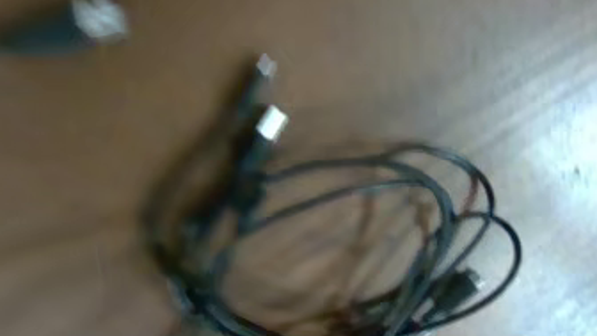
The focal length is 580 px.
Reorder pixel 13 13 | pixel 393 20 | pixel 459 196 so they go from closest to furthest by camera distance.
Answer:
pixel 13 13 → pixel 393 20 → pixel 459 196

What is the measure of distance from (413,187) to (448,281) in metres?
0.057

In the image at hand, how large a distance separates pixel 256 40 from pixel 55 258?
0.127 meters

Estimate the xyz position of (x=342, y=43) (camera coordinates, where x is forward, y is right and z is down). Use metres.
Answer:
(0.268, 0.020, -0.057)

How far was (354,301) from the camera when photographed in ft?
0.946

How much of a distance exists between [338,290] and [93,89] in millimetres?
146

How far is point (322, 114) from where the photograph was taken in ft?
0.886

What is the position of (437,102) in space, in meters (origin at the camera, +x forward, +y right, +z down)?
(0.285, 0.069, -0.032)

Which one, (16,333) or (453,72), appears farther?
(453,72)

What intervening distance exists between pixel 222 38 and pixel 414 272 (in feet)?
0.492

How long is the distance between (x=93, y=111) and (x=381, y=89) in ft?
0.423

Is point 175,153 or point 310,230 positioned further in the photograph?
point 310,230

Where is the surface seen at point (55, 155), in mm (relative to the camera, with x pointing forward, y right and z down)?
(242, -100, -5)

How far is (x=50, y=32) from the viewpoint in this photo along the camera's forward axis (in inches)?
9.28

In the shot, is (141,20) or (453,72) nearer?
(141,20)

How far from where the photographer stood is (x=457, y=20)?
28.2 cm

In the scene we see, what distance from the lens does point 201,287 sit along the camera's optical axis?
26.6 cm

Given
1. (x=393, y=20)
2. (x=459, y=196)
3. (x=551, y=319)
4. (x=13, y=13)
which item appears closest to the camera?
(x=13, y=13)

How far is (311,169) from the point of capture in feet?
0.894

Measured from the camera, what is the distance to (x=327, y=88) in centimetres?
26.9

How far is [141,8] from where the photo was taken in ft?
0.798

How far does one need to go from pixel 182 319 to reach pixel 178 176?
66mm

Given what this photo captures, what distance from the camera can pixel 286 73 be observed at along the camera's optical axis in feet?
0.863
